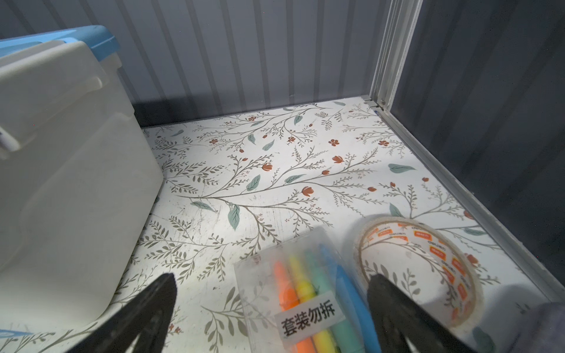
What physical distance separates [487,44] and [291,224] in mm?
313

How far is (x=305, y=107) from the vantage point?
414 mm

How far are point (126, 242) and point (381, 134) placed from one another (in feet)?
1.23

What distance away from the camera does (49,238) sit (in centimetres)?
14.0

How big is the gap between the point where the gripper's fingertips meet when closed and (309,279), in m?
0.09

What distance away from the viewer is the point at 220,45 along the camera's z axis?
0.38 m

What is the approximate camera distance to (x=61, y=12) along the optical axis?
13.12 inches

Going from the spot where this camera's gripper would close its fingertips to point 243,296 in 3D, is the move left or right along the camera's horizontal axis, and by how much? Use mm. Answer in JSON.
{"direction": "left", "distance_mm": 25}

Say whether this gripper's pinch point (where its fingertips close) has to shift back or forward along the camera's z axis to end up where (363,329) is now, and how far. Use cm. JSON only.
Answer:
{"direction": "forward", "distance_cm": 5.1}

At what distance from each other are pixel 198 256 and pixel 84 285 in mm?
92

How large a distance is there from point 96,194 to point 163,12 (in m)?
0.32

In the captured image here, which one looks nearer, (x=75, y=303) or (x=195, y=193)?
(x=75, y=303)

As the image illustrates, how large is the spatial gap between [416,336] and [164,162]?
1.189 ft

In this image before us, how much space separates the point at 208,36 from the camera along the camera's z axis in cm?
36.9

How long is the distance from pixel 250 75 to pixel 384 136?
0.28 meters

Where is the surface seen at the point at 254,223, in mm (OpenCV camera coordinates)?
(-21, 57, 236)

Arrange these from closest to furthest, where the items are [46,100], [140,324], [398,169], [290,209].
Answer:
[140,324]
[46,100]
[290,209]
[398,169]

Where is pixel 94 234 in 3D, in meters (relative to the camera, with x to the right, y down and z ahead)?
(-0.157, 0.052, 0.175)

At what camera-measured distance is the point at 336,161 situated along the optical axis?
0.960ft

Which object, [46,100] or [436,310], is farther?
[436,310]

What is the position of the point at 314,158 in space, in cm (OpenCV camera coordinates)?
(6.4, -1.9, 30.2)

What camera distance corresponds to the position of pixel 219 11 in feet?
1.14

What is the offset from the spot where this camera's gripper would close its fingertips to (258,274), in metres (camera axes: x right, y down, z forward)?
(-0.013, 0.043, 0.100)

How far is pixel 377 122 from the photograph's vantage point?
0.35 metres

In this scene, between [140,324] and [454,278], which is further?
[454,278]

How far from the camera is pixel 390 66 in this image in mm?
406

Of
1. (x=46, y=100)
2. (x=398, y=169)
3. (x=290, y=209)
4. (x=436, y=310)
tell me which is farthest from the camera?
(x=398, y=169)
